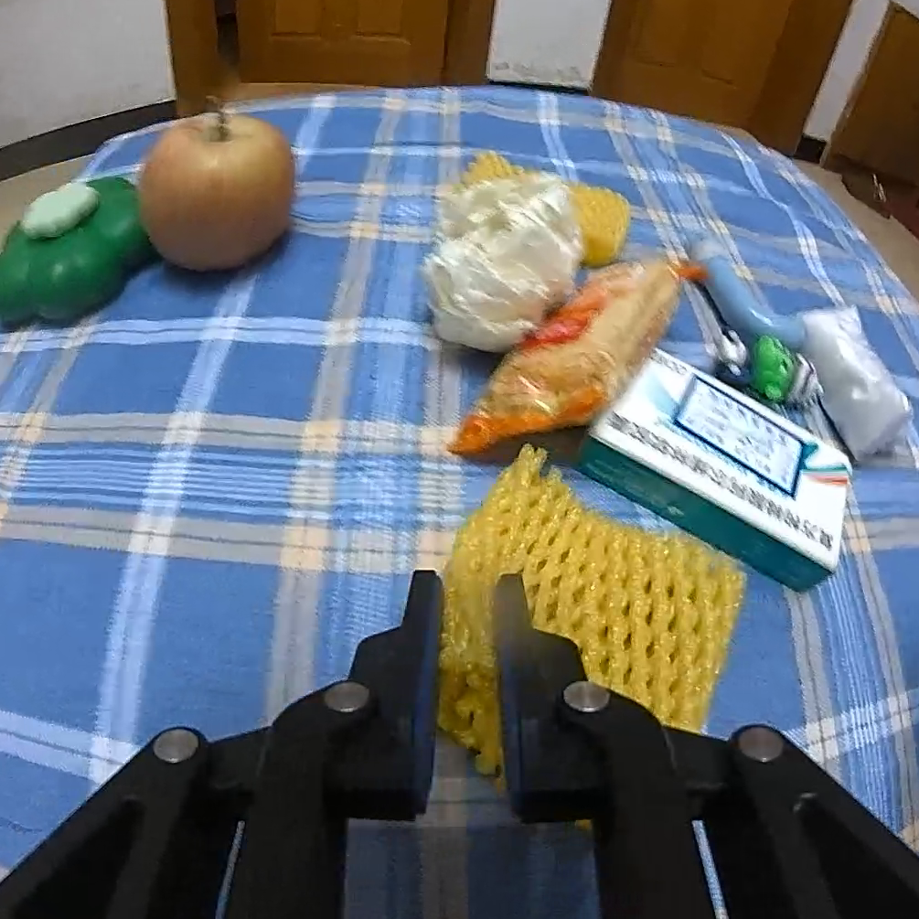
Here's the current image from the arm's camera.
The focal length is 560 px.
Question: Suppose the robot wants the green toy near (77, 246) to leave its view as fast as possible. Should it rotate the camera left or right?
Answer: right

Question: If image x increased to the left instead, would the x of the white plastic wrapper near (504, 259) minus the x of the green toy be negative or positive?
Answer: negative

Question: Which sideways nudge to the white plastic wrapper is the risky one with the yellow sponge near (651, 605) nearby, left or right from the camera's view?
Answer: right

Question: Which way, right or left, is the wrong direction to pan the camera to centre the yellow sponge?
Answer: left

